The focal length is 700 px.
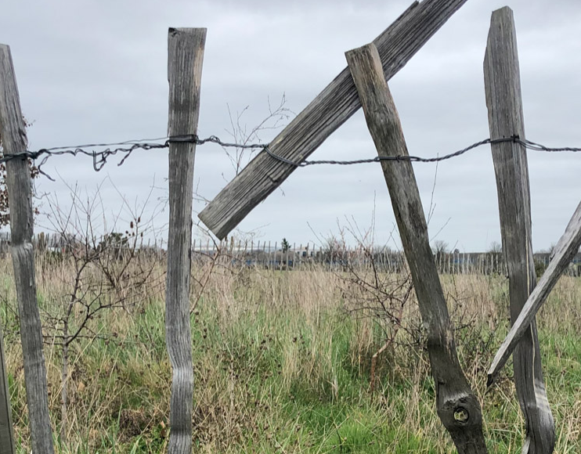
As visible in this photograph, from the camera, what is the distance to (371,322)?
23.3ft

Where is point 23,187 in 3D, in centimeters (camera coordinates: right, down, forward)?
(-90, -14, 245)

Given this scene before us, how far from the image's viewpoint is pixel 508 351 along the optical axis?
7.15 ft

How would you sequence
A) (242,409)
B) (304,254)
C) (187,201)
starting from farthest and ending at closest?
(304,254)
(242,409)
(187,201)

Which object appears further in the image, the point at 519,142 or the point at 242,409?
the point at 242,409

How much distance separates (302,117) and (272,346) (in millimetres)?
4297

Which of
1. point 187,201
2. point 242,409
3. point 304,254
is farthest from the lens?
point 304,254

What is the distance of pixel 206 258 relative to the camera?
31.3 feet

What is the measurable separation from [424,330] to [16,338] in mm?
5063

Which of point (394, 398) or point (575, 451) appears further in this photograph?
point (394, 398)

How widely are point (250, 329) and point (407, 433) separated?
245 cm

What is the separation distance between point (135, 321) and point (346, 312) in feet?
7.04

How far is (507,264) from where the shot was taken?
90.3 inches

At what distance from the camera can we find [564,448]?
14.7 feet

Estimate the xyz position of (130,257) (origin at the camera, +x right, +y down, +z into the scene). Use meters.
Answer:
(-1.40, 0.27, 6.29)

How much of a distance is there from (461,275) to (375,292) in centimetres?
459

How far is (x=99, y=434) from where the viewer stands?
4694 mm

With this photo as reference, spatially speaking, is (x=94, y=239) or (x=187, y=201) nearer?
(x=187, y=201)

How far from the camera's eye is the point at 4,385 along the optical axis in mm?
2497

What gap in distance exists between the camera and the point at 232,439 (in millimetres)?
4261

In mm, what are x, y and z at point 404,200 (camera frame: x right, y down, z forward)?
(367, -85, 2242)

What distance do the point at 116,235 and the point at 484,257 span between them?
7.22 metres

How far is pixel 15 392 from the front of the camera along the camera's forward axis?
208 inches
